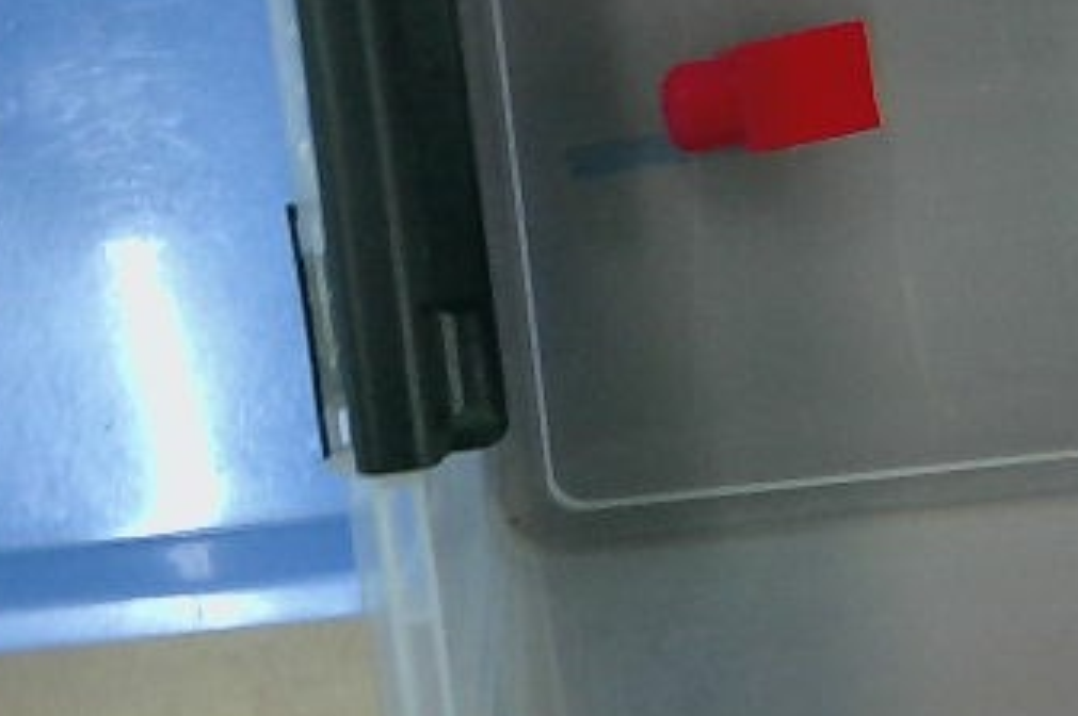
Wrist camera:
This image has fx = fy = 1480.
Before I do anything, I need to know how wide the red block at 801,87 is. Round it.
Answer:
3 cm
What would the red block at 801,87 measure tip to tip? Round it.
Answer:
6 cm
